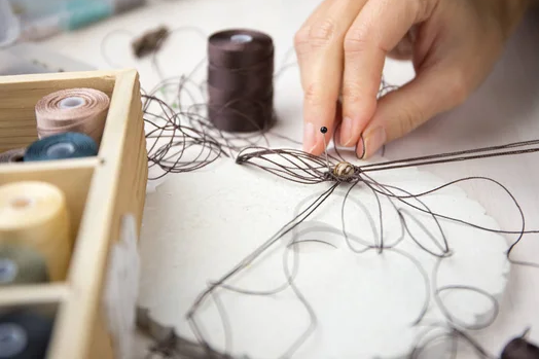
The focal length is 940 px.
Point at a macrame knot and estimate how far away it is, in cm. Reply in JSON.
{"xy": [344, 172], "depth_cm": 47.8}
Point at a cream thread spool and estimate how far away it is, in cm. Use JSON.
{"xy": [72, 112], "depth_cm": 43.5}
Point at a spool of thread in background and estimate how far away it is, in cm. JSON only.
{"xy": [241, 80], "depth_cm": 52.7}
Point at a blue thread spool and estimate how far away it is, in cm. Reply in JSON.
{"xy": [62, 147], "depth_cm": 42.2}
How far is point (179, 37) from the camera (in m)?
0.665
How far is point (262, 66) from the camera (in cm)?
52.8
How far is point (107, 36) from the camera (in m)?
0.662
